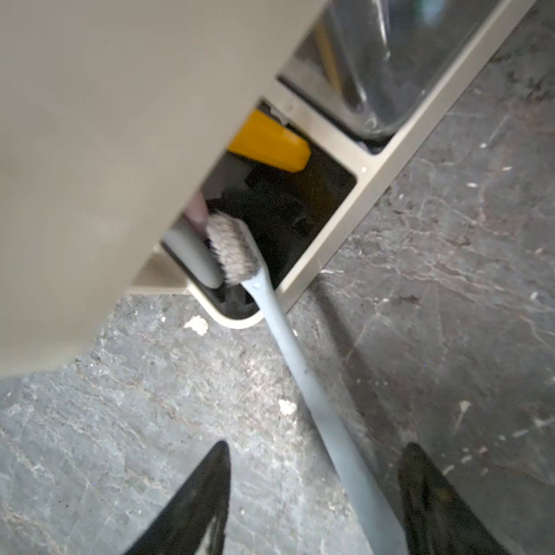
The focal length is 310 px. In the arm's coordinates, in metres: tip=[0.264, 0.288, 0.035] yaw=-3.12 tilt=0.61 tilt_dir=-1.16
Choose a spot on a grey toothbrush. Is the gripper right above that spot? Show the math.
Grey toothbrush: at (233, 243)
Going straight down, the gripper lands at: (338, 428)
Offset right in the image ≈ -0.029 m
Offset up in the image ≈ 0.061 m
Image right, in the arm's axes = (cos(yaw), sin(yaw)) = (cos(-3.12), sin(-3.12)) = (-1.000, -0.022)
Image up, in the arm's axes = (-sin(yaw), cos(yaw)) = (0.022, -1.000)
Move = offset right × image right + offset up × image up = -0.029 × (-1.000, -0.022) + 0.061 × (0.022, -1.000) = (0.030, -0.060) m
Target = tip + move = (0.264, 0.288) + (0.030, -0.060) = (0.294, 0.228) m
Distance to move = √(0.030² + (-0.060)²) = 0.067 m
Lined up (within 0.02 m)? 0.067 ≥ 0.02, so no
